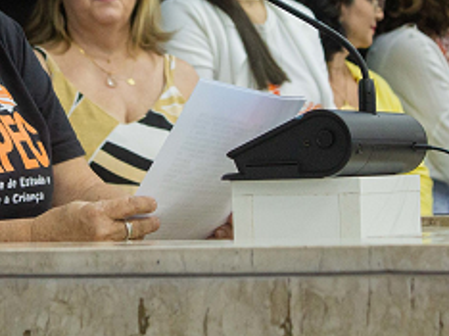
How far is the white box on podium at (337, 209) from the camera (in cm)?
134.0
